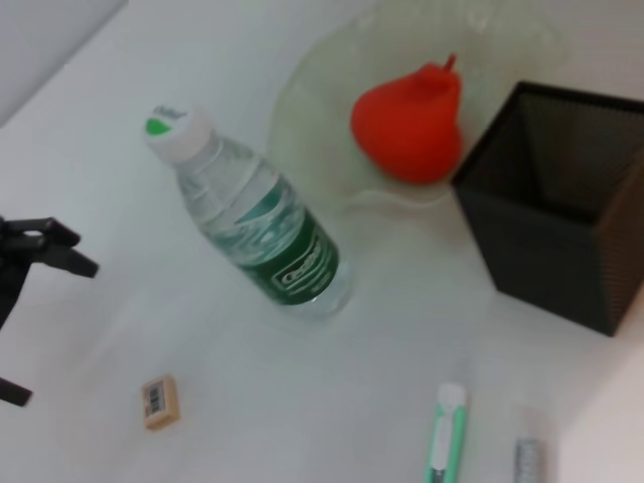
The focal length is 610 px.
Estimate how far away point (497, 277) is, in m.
0.355
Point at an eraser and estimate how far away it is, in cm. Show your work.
Pixel: (162, 399)
Opposite edges: (157, 379), (163, 426)
Size in the image = √((163 - 157)² + (426 - 379)²) = 47 px
Real size ≈ 3.3 cm
Depth = focal length · real size / size in the image = 610 · 3.3 / 47 = 42.8 cm
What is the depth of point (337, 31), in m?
0.507
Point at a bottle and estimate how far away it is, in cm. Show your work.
Pixel: (257, 226)
Opposite edges: (211, 243), (280, 174)
Size in the image = √((280 - 211)² + (243 - 174)²) = 98 px
Real size ≈ 5.6 cm
Depth = focal length · real size / size in the image = 610 · 5.6 / 98 = 34.9 cm
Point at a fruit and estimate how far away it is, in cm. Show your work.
Pixel: (408, 121)
Opposite edges: (396, 78), (442, 178)
Size in the image = √((442 - 396)² + (178 - 78)²) = 110 px
Real size ≈ 8.0 cm
Depth = focal length · real size / size in the image = 610 · 8.0 / 110 = 44.4 cm
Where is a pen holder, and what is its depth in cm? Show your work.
Pixel: (564, 201)
Opposite edges: (548, 87), (548, 310)
Size in the image = 310 - 87 = 223 px
Real size ≈ 12.3 cm
Depth = focal length · real size / size in the image = 610 · 12.3 / 223 = 33.6 cm
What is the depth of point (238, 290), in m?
0.463
